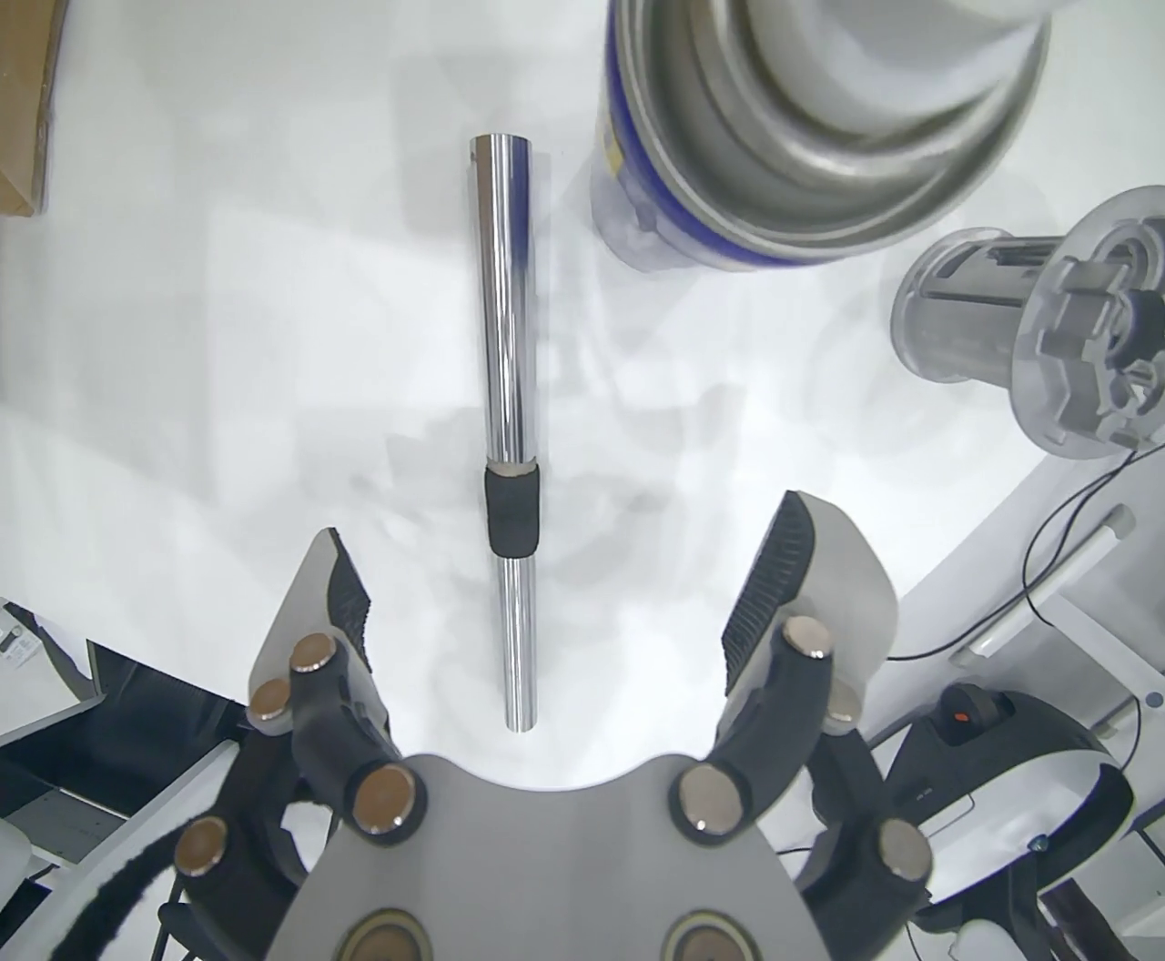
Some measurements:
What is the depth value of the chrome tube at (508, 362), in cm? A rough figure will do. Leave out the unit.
13
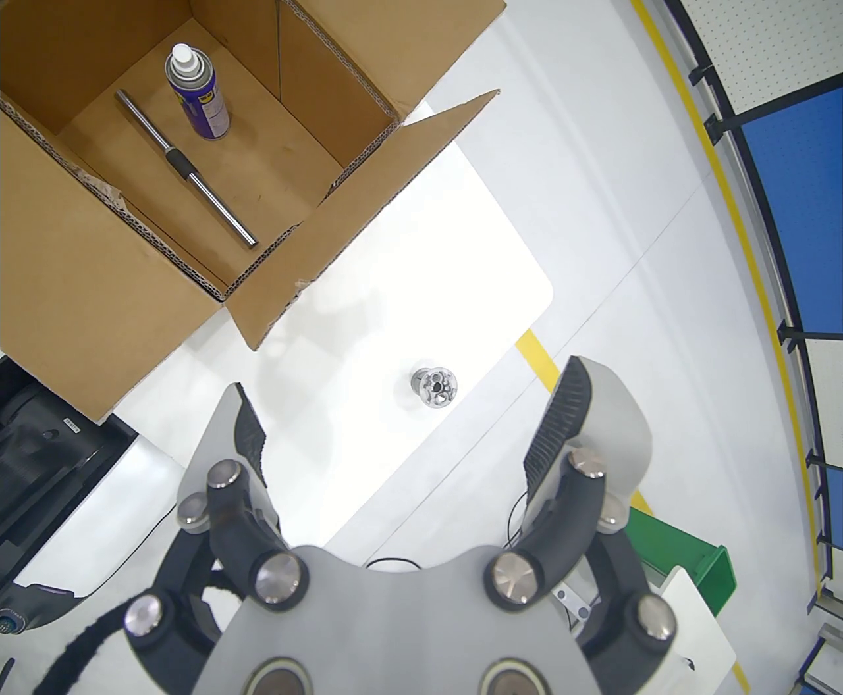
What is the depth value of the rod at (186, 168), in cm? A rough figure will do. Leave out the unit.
36
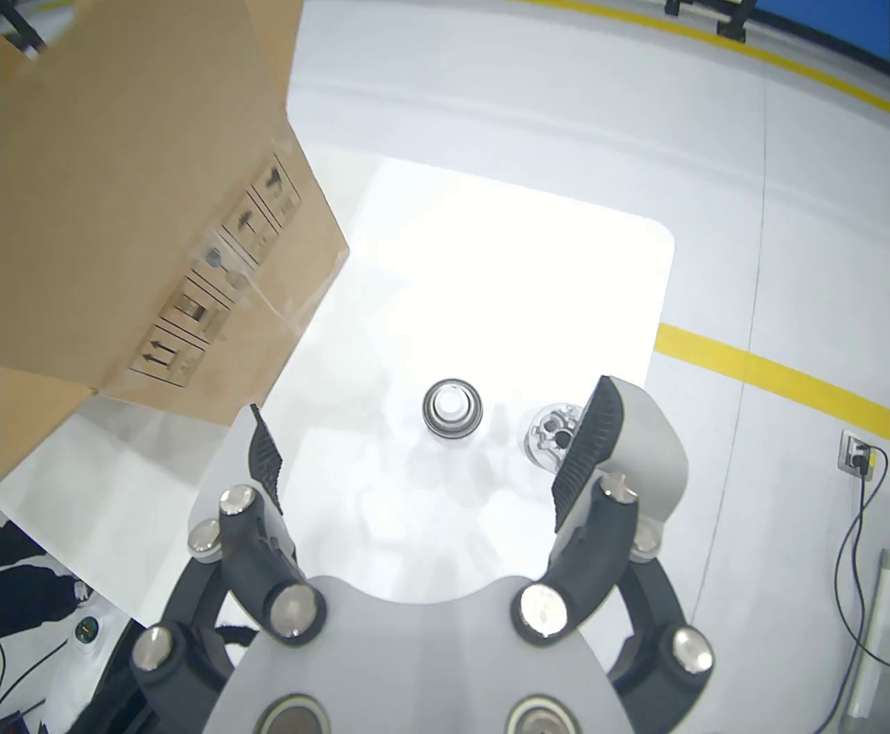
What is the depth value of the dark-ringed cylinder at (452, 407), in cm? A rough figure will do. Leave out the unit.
23
